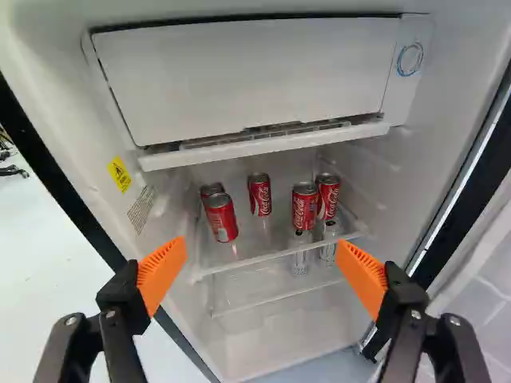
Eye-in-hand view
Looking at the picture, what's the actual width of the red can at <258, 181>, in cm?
5.2 cm
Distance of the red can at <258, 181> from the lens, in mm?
454 mm
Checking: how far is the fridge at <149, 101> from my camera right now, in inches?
7.8 in
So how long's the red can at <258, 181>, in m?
0.114 m
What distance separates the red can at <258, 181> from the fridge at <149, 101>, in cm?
28.3 cm
